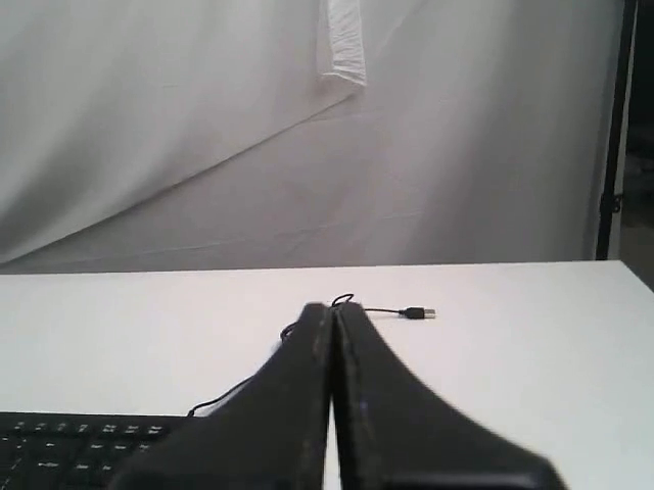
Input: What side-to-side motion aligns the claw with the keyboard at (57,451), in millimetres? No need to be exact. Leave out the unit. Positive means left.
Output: 204
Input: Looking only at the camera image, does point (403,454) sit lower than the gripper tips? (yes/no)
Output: yes
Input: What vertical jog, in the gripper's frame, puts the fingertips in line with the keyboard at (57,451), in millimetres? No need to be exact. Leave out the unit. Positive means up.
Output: -224
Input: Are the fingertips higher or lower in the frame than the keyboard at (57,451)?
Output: higher
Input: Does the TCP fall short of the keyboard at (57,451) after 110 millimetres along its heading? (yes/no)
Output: yes
